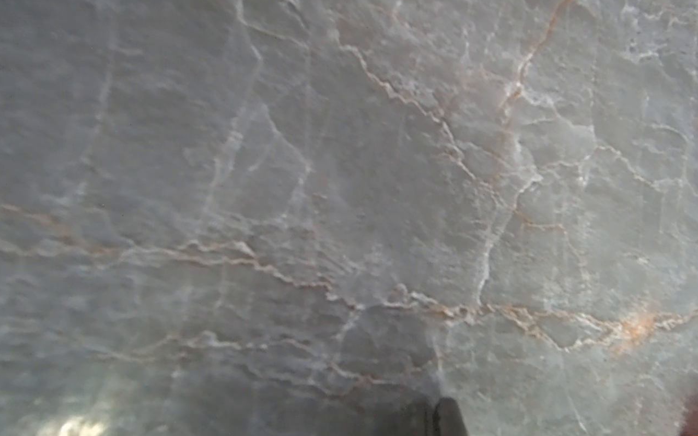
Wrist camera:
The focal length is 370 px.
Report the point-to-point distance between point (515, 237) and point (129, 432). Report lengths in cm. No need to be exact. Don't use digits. ten centimetres
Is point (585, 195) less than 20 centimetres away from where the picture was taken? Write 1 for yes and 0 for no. 1
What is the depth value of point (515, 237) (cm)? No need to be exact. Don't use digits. ten centimetres
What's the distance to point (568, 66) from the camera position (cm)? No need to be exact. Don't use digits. ten centimetres
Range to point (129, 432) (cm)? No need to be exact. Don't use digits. nine centimetres
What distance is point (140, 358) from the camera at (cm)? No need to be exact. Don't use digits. nine centimetres
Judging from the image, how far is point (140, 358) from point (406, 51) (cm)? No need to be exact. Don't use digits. nine centimetres
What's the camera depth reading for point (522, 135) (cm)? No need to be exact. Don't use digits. ten centimetres
